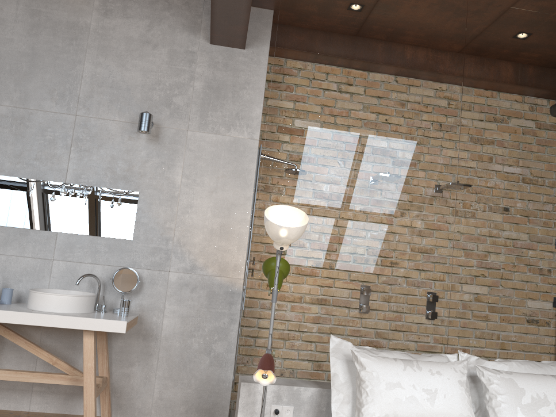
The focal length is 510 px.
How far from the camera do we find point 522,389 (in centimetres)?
298

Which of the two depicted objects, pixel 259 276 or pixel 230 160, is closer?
pixel 259 276

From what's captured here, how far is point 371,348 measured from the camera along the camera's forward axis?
3253 mm

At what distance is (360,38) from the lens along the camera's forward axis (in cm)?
369

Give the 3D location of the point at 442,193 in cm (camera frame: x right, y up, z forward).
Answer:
(118, 11, 364)

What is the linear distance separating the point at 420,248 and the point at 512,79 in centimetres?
148

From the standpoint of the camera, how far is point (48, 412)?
12.2 ft

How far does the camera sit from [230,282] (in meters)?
4.00

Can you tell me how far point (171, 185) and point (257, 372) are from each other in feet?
5.77

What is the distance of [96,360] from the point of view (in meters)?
3.82

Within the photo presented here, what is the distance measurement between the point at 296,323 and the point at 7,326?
215 centimetres

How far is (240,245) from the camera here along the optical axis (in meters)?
4.04

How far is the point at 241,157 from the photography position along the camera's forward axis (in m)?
4.13

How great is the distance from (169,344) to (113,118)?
1.81m

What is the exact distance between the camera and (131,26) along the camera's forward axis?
4.13 m

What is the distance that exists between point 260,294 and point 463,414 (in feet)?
4.61

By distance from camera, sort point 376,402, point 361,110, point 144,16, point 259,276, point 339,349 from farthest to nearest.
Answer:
point 144,16 → point 361,110 → point 259,276 → point 339,349 → point 376,402

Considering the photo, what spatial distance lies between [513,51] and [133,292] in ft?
11.2

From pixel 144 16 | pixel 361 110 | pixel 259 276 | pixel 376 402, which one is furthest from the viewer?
pixel 144 16

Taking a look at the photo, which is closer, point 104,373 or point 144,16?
point 104,373

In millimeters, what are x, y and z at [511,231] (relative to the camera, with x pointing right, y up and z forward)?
(1688, -166, 3674)

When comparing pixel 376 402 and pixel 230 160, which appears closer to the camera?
pixel 376 402

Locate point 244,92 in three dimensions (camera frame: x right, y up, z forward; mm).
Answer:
(-274, 955, 4193)
